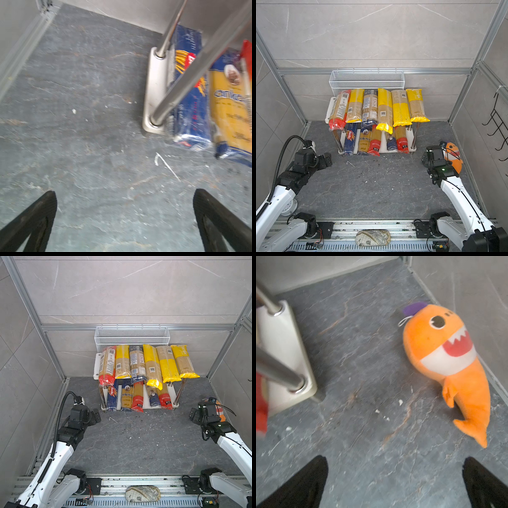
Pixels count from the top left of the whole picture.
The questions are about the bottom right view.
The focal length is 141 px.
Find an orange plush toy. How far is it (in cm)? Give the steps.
Position in the image: (442, 343)
Endpoints: (418, 303), (486, 447)
Apparent size = √((486 − 418)² + (447 − 303)²) = 159 px
Physical size ≈ 24.2 cm
Depth = focal length × physical size / apparent size = 141 × 24.2 / 159 = 21.5 cm
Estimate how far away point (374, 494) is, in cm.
22.2
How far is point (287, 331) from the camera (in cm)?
24.9
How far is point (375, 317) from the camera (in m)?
0.348
